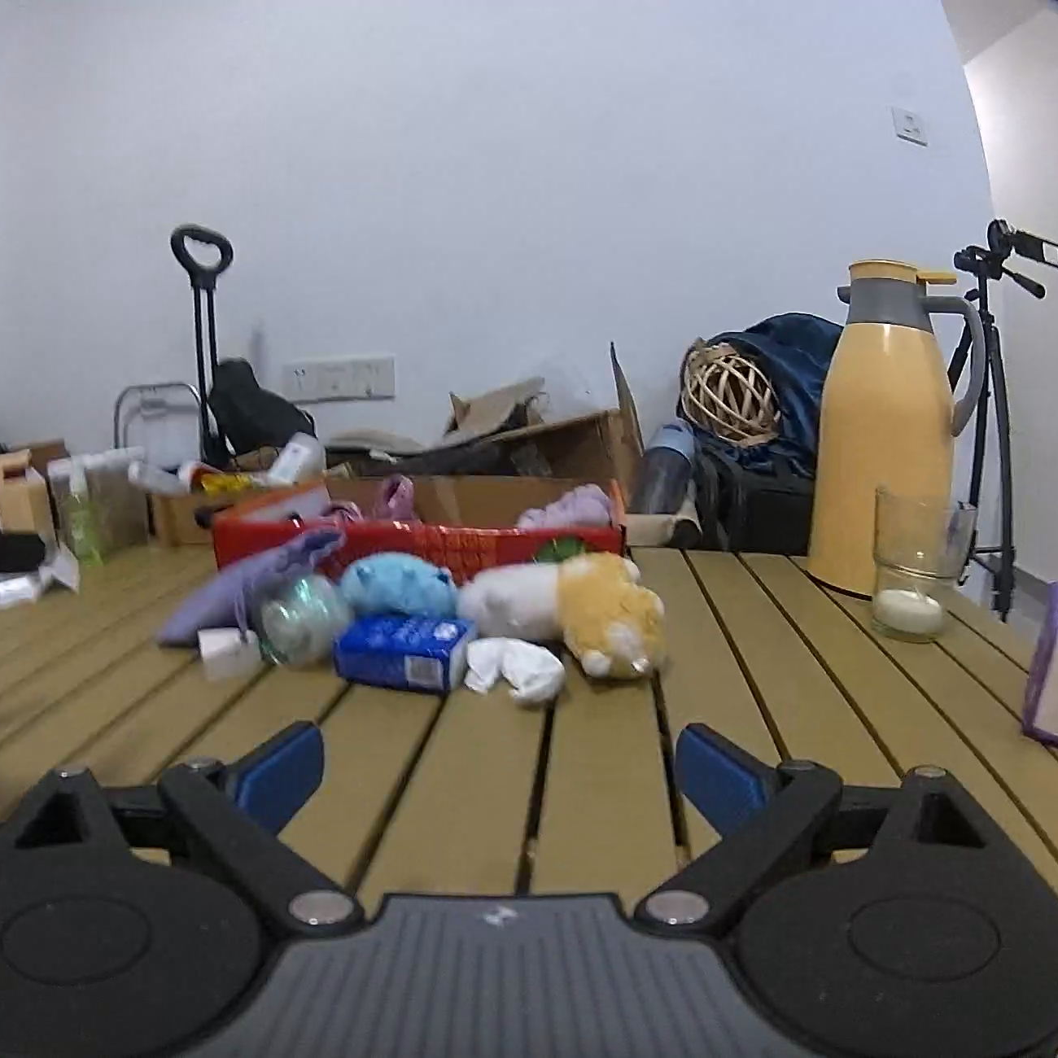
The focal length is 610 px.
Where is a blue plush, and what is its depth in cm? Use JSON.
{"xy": [389, 582], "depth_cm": 36.7}
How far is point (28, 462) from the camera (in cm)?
56.1
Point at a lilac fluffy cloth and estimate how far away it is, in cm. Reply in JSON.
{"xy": [583, 504], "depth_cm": 55.3}
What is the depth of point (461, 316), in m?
1.117
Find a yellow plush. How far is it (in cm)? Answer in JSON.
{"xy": [611, 618], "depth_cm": 32.7}
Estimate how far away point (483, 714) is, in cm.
31.0
